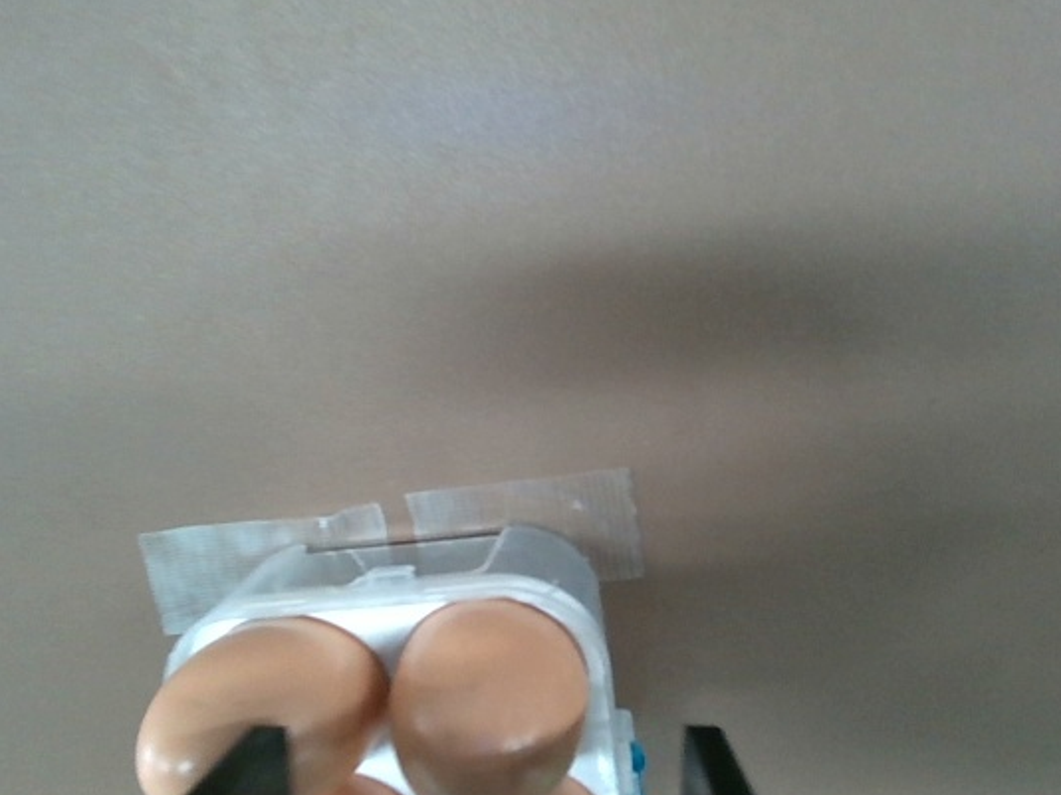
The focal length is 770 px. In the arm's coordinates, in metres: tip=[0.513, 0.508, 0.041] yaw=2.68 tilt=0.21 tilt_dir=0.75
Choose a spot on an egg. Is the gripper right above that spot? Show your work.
Egg: at (488, 690)
Spot straight below the gripper: (489, 750)
Gap right in the picture ≈ 0.001 m
Gap up in the picture ≈ 0.020 m
Picture right, in the arm's axes = (cos(yaw), sin(yaw)) = (cos(2.68), sin(2.68)) = (-0.895, 0.445)
Picture up, in the arm's axes = (-sin(yaw), cos(yaw)) = (-0.445, -0.895)
Move = gap right × picture right + gap up × picture up = 0.001 × (-0.895, 0.445) + 0.020 × (-0.445, -0.895) = (-0.010, -0.017) m
New position = tip + move = (0.513, 0.508) + (-0.010, -0.017) = (0.503, 0.491) m
Distance to move = √((-0.010)² + (-0.017)²) = 0.01972 m
Lined up (within 0.02 m)? 0.01972 < 0.02, so yes
